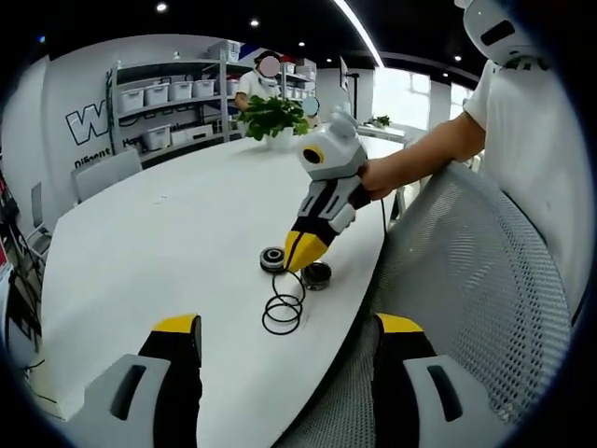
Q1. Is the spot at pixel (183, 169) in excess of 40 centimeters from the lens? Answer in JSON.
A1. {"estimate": true}

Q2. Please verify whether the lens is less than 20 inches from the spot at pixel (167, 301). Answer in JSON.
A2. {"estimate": true}

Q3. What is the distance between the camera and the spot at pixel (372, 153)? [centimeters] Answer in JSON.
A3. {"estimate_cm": 100.2}

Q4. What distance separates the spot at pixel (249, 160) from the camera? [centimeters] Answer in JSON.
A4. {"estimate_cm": 82.3}

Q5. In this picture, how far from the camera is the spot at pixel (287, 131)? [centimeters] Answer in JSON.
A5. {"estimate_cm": 90.5}

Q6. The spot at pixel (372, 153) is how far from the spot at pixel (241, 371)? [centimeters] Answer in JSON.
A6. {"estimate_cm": 113.1}

